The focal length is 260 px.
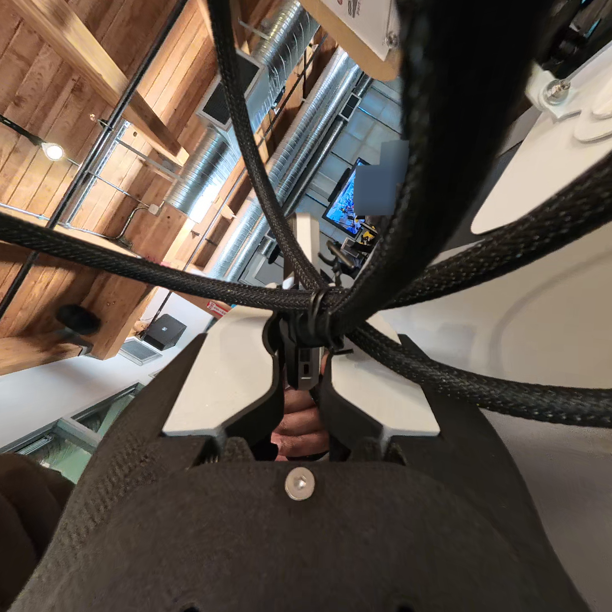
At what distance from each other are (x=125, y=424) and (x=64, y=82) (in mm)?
2903

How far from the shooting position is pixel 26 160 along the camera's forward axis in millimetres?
1856

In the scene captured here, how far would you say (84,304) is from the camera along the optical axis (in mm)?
3079

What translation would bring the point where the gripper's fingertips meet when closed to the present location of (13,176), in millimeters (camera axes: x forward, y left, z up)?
(1695, 2095, 920)

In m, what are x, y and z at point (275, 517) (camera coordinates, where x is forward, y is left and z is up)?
(0.045, 0.005, -0.037)

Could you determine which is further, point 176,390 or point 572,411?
point 176,390

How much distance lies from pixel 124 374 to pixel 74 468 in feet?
3.67

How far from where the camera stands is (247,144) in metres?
0.10

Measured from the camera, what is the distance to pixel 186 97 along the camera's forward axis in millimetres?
2815

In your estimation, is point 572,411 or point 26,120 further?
point 26,120

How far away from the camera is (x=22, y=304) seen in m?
2.43

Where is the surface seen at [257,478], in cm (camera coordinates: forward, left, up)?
(5.1, 1.0, -3.4)

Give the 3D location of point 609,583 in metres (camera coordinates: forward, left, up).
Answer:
(0.068, -0.080, -0.073)

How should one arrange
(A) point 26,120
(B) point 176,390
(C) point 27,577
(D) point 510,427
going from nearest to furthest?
1. (B) point 176,390
2. (D) point 510,427
3. (C) point 27,577
4. (A) point 26,120

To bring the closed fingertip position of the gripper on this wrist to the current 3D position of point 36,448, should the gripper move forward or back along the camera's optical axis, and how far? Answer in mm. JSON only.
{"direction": "forward", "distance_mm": 1899}

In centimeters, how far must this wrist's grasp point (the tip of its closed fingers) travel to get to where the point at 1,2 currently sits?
265.6

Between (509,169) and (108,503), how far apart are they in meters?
0.35

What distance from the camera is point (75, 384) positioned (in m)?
2.56

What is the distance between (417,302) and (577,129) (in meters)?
0.22

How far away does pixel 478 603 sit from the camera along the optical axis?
0.121ft

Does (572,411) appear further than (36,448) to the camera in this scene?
No

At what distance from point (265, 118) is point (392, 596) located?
543.5 cm

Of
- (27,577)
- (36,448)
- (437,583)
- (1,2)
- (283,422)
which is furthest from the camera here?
(36,448)

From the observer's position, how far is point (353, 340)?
0.08m

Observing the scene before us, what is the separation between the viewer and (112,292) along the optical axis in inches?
121.54

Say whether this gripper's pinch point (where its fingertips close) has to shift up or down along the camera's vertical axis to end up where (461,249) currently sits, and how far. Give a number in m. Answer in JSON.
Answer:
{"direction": "up", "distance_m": 0.047}

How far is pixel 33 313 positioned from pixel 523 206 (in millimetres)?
3782
